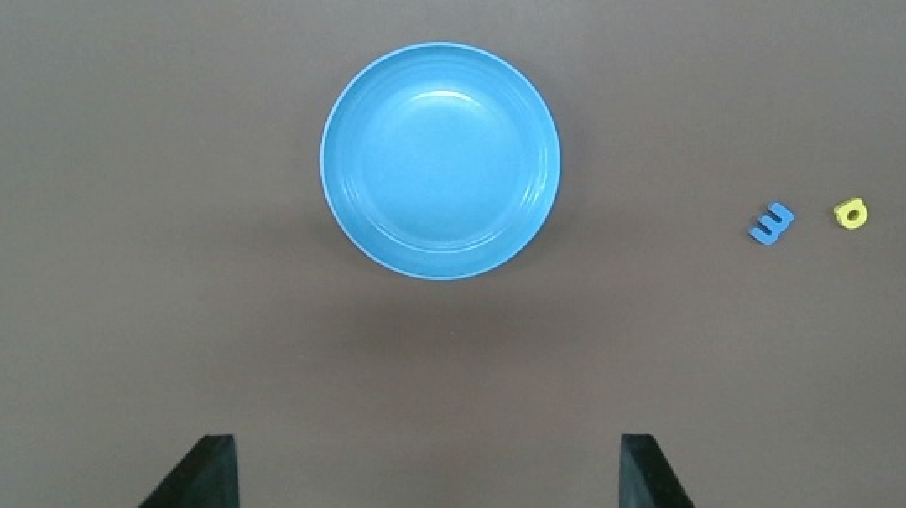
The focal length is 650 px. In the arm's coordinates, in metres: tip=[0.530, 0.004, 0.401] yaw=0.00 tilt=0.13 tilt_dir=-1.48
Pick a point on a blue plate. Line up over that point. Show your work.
Blue plate: at (442, 161)
Where the gripper would land: (453, 173)
Gap right in the picture ~ -0.010 m
Gap up in the picture ~ 0.010 m
Picture right, in the arm's axes = (cos(yaw), sin(yaw)) = (cos(0.00), sin(0.00)) = (1.000, 0.000)
Picture up, in the arm's axes = (-sin(yaw), cos(yaw)) = (0.000, 1.000)
Move = gap right * picture right + gap up * picture up = -0.010 * (1.000, 0.000) + 0.010 * (0.000, 1.000) = (-0.010, 0.010) m
New position = tip + move = (0.530, 0.004) + (-0.010, 0.010) = (0.520, 0.014) m
Distance to move = sqrt((-0.010)**2 + 0.010**2) = 0.014 m
Lined up before moving (within 0.02 m)? 0.014 < 0.02, so yes
